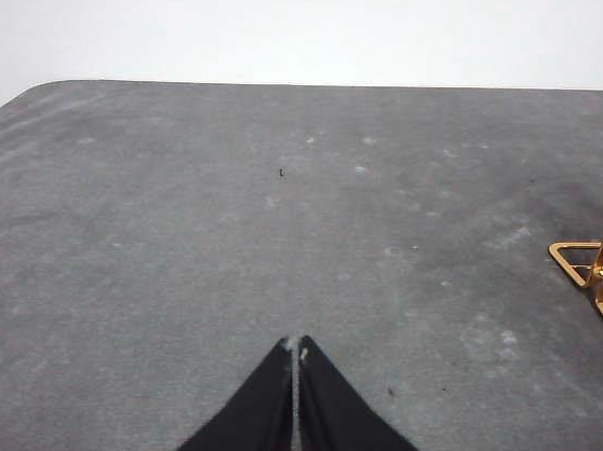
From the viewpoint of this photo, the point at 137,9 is 656 mm away.
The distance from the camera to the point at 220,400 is 249 mm.
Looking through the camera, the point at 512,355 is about 280 mm away.
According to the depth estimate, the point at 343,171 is 474 mm from the camera.
